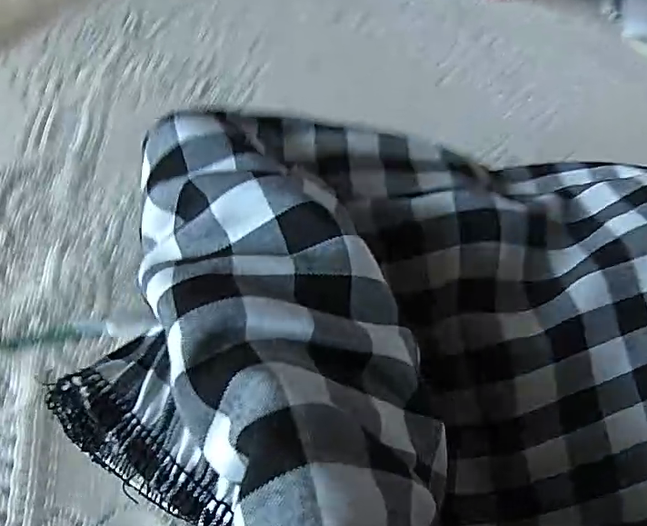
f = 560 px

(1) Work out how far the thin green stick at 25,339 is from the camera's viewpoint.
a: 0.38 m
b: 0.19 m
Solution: b
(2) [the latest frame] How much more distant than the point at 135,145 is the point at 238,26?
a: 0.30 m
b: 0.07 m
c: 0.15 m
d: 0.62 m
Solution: b
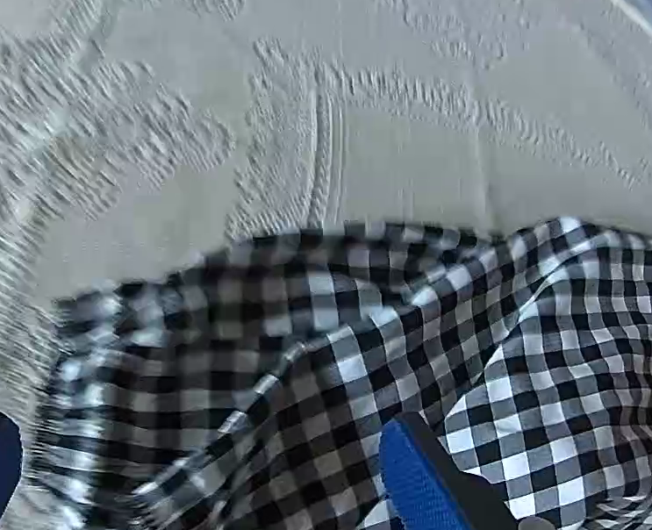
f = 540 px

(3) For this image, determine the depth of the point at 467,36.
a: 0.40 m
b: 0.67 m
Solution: a
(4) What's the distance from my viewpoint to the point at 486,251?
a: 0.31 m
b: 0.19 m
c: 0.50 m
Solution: a
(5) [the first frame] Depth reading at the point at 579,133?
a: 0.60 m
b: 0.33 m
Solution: b
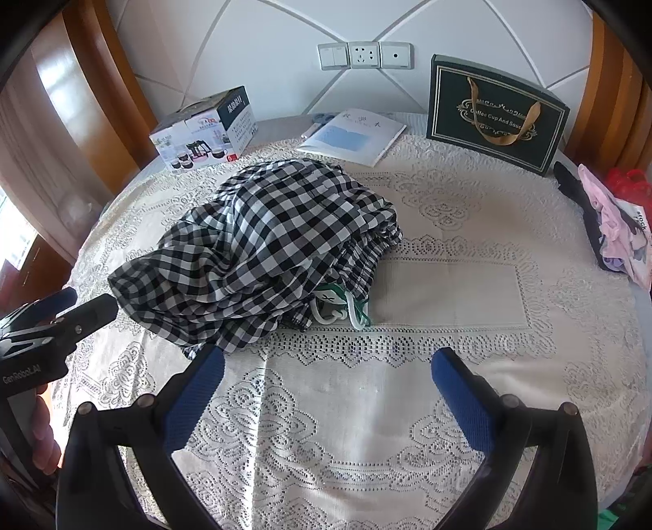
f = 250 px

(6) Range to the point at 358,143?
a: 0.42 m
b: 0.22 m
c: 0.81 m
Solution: a
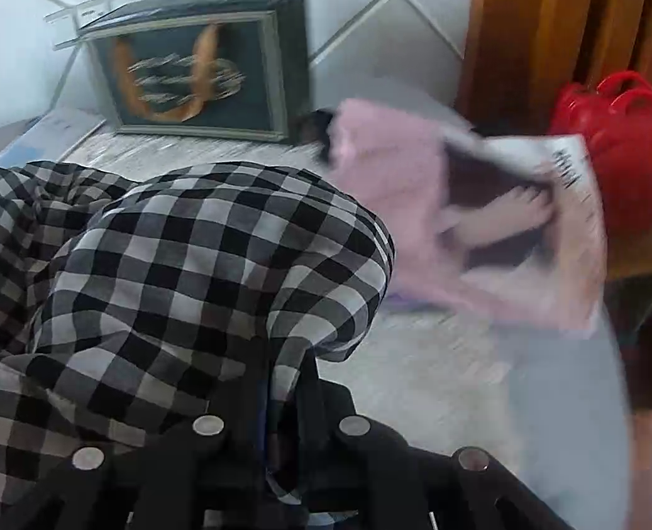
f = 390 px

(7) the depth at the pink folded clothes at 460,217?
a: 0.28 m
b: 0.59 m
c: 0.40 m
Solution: a
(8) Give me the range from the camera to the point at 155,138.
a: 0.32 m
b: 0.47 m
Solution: b
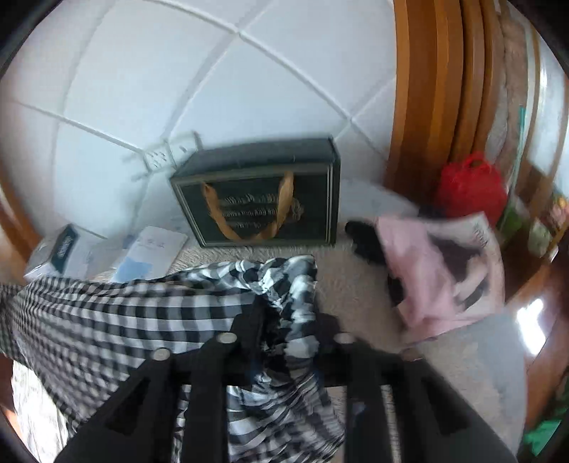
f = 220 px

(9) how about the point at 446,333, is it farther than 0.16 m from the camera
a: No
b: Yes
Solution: b
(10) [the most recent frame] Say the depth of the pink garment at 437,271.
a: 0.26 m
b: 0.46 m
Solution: a
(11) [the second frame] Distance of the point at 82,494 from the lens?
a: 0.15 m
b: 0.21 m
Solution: b
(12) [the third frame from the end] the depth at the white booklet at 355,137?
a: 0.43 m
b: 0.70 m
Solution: a
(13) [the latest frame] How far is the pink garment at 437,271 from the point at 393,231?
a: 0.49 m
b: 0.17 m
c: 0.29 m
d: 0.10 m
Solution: d
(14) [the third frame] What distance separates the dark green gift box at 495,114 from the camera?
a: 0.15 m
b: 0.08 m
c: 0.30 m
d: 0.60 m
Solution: c
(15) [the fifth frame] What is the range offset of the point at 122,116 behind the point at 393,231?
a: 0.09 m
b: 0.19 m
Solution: a
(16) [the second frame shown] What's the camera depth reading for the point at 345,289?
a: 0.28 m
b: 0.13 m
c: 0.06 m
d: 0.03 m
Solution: a
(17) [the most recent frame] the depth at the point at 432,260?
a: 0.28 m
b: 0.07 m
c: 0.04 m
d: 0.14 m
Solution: a
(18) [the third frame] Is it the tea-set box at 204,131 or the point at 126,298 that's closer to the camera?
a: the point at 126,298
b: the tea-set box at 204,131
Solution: a
